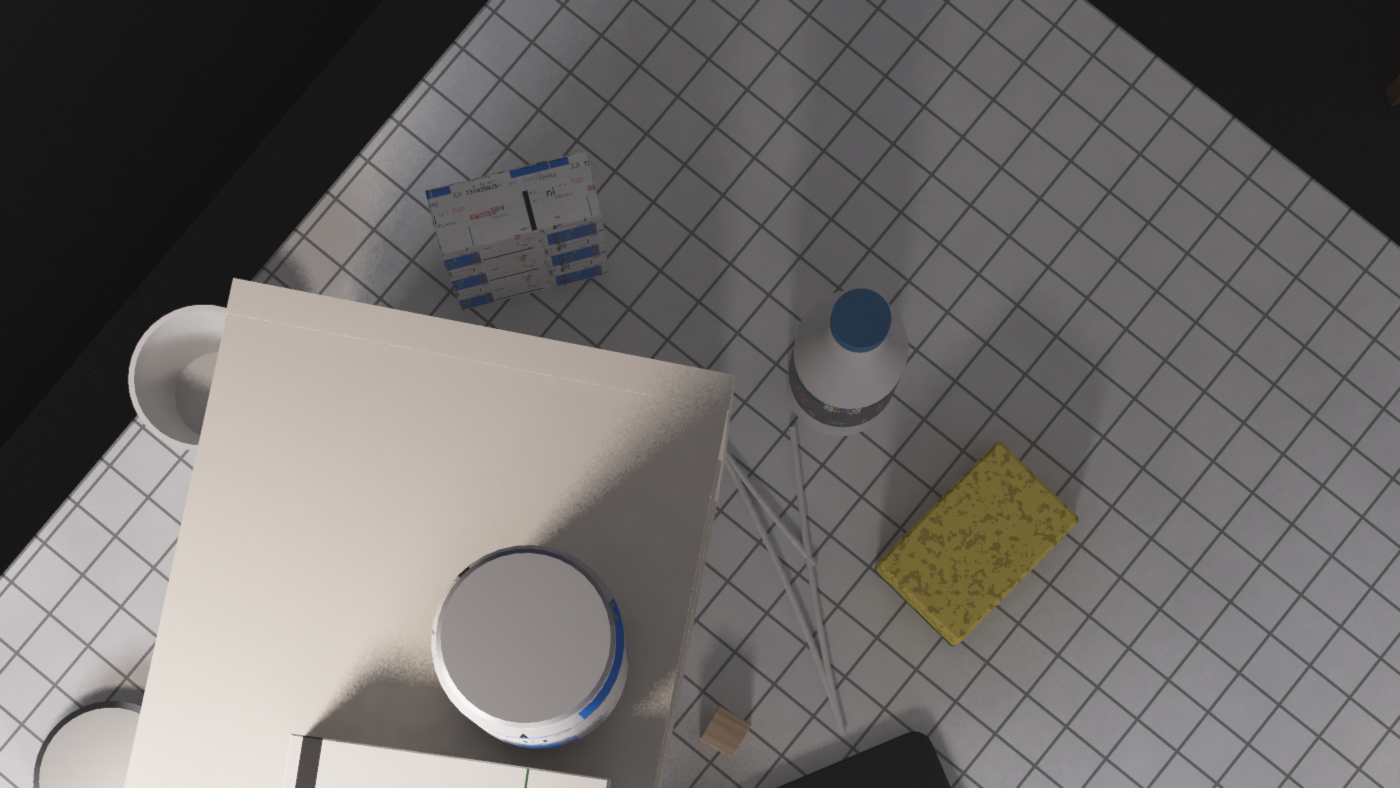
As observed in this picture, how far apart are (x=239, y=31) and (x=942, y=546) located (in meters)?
0.834

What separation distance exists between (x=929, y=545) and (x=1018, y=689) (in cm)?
10.0

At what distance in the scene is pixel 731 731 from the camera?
1.874m

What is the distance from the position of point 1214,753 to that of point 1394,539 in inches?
6.25

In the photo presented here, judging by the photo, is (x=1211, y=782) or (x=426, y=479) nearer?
(x=426, y=479)

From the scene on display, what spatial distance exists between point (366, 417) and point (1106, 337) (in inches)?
21.98

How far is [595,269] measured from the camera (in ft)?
6.255

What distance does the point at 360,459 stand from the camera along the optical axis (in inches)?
59.75

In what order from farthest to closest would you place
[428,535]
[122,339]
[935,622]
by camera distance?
[122,339]
[935,622]
[428,535]

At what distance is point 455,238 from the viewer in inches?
69.11

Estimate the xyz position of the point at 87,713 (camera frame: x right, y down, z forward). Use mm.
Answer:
(-335, 175, 1859)

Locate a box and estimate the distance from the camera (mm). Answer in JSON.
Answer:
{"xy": [520, 230], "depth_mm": 1756}

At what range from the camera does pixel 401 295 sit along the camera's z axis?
1.928 m

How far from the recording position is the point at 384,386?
152.2 centimetres

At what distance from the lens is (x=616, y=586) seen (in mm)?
1510

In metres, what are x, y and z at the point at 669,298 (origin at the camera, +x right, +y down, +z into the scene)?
(-0.017, -0.054, 1.929)

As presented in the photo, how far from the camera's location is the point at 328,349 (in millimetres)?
1524

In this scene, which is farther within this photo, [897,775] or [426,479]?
[897,775]
